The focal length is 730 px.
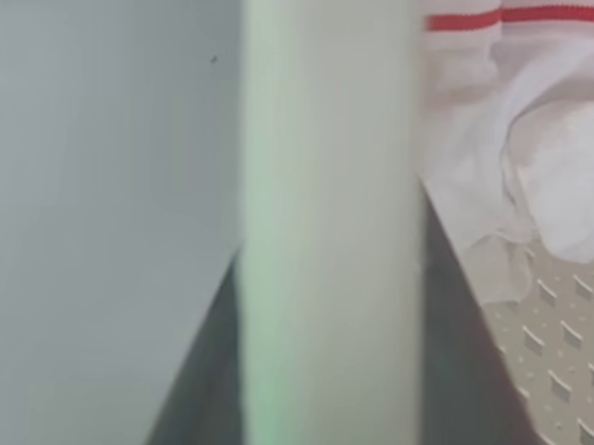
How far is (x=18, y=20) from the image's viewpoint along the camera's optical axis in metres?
0.227

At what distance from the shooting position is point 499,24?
18.7cm

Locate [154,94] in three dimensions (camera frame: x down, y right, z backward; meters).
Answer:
(-0.043, -0.047, -0.244)

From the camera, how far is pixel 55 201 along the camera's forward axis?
264mm

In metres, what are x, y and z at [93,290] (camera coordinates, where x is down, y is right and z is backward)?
(0.025, -0.077, -0.289)

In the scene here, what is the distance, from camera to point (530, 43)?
187 mm

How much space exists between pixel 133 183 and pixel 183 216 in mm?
22

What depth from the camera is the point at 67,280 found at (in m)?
0.284

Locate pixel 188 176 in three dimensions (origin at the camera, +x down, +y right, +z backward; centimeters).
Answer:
(-1.7, -3.8, -26.3)

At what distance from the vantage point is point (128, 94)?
24.4 cm

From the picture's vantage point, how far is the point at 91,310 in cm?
29.4

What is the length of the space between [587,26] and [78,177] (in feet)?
0.571

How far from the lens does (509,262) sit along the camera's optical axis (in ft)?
0.737

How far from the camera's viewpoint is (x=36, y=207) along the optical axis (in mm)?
265
